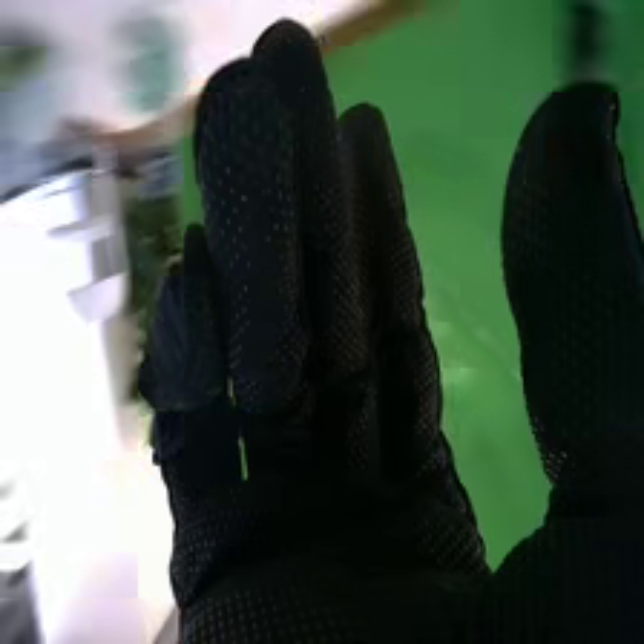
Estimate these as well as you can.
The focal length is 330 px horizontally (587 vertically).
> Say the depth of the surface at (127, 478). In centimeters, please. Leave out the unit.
248
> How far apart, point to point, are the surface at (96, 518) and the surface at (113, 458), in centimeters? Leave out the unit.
32
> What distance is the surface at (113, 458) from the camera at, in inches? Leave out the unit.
95
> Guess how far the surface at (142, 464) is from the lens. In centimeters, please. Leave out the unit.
258
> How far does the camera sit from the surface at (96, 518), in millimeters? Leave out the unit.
2470
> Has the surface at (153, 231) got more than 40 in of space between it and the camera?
yes
